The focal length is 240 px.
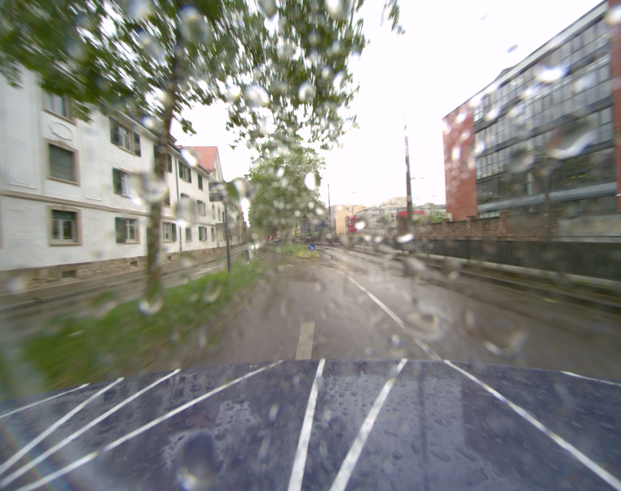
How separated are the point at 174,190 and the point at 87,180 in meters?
9.19

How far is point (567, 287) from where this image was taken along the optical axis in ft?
16.8

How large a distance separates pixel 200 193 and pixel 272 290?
77.1 ft

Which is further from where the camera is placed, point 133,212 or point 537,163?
point 537,163

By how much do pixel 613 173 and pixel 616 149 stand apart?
1676 mm

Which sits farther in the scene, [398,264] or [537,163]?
[537,163]

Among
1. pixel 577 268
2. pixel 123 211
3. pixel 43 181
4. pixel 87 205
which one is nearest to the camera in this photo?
pixel 577 268

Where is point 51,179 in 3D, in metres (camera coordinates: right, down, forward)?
(-11.58, -2.97, 11.46)

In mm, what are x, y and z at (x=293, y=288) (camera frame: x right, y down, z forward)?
(-546, 1506, 8622)

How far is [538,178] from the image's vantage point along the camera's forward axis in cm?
2165

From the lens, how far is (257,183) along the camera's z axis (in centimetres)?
2938

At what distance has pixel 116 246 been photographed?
15.1 m

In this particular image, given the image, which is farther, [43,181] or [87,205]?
[87,205]

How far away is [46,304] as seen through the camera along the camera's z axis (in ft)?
28.5

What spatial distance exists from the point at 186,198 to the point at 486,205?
33388 mm

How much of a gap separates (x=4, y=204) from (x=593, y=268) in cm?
1808

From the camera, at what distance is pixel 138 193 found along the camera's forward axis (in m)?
17.0

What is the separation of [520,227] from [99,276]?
1032 inches

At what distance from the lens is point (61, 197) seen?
11.8 metres

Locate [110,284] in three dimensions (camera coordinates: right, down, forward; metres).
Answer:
(-9.32, 1.80, 11.94)

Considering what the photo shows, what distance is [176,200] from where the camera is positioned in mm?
22313

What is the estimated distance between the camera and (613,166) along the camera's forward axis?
16378 mm

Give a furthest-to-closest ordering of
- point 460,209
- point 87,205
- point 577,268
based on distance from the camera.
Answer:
point 460,209 > point 87,205 > point 577,268
